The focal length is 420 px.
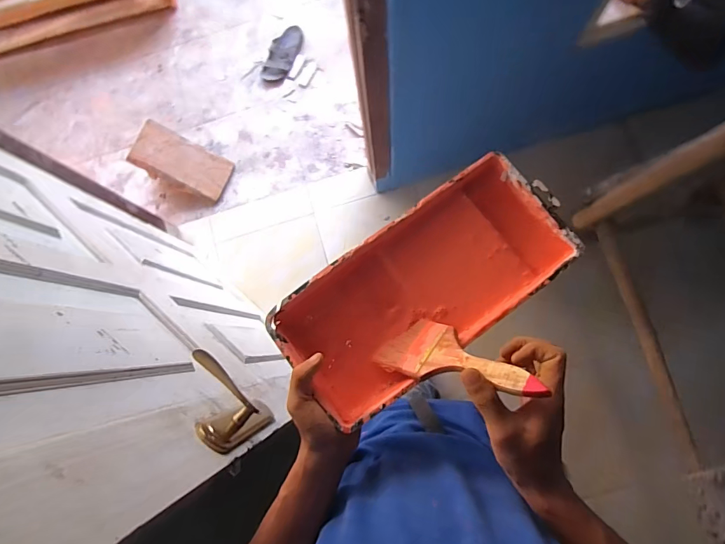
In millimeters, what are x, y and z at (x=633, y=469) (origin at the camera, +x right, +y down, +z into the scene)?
(766, 558, 1179)

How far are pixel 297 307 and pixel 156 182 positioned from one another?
1.428m

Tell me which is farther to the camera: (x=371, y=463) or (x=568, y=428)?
(x=568, y=428)

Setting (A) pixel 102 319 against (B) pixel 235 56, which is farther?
(B) pixel 235 56

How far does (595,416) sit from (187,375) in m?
1.228

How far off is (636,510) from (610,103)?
1176mm

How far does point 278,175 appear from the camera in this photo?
1.616 meters

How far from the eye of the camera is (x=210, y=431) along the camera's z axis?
499 mm

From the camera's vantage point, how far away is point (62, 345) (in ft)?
1.482

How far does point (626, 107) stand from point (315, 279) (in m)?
1.303

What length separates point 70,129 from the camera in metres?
1.701

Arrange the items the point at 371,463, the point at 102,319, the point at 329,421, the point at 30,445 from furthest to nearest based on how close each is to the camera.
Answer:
the point at 102,319 → the point at 371,463 → the point at 329,421 → the point at 30,445

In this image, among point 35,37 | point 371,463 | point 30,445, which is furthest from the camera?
point 35,37

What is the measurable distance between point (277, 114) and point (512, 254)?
4.638 feet

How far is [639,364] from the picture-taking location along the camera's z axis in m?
1.206

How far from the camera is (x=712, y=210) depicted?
1.206m

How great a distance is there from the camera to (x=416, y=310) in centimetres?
48.0

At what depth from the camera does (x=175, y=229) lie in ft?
5.176

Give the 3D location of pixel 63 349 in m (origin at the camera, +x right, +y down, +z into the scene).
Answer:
(-0.321, 0.083, 0.449)

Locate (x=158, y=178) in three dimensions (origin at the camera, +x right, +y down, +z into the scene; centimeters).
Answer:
(-77.4, -35.5, 158.1)

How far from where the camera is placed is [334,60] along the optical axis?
166.2cm

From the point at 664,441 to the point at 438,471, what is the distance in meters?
1.042
